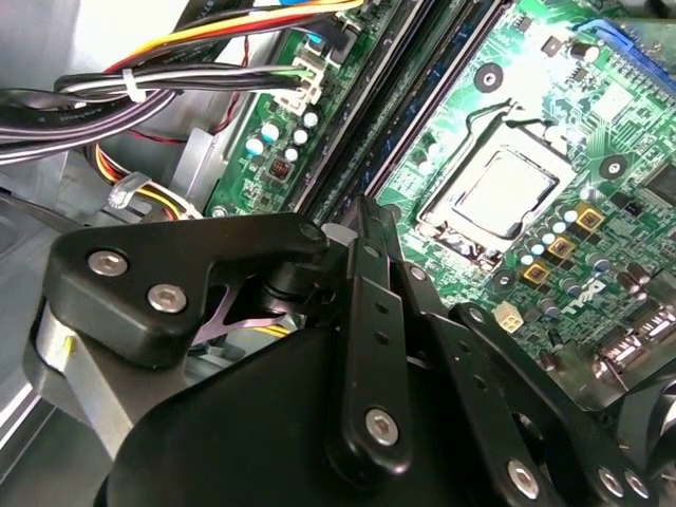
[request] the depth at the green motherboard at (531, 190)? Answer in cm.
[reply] 19.5 centimetres
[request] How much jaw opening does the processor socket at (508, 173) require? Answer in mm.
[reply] 52 millimetres
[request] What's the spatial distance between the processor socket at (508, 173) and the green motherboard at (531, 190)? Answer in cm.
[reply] 1.5 centimetres
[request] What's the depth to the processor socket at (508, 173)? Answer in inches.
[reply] 7.5 inches
